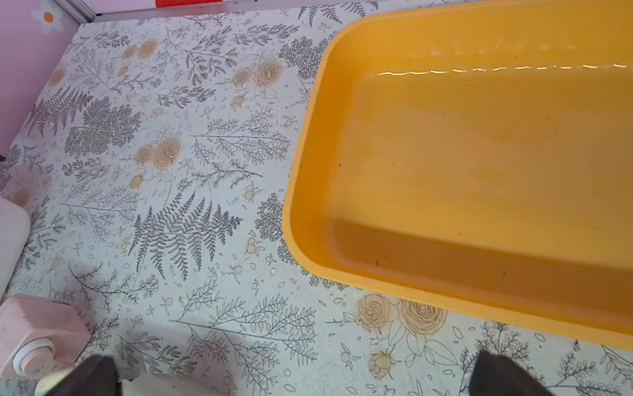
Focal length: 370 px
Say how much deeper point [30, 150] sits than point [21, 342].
Around 9.8 inches, I think.
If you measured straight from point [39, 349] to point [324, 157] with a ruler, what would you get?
They're about 13.3 inches apart.
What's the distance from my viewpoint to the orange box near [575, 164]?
I'd estimate 13.1 inches.
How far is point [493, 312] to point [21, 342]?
Looks like 16.6 inches.
